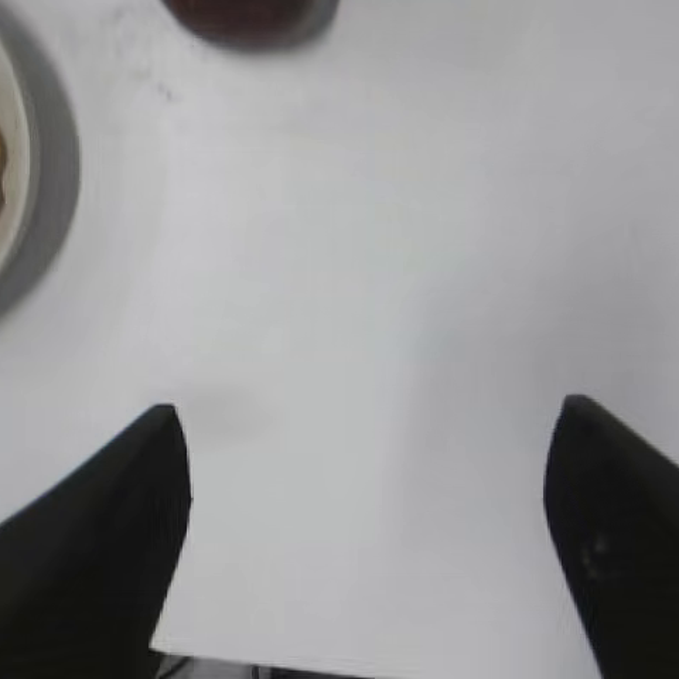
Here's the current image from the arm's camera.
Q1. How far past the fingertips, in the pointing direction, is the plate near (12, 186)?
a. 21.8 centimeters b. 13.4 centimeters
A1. a. 21.8 centimeters

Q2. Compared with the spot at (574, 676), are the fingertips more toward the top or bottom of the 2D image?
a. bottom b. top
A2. b. top

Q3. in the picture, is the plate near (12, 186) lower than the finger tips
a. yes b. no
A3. b. no

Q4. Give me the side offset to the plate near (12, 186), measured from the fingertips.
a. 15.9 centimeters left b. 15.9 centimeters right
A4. a. 15.9 centimeters left

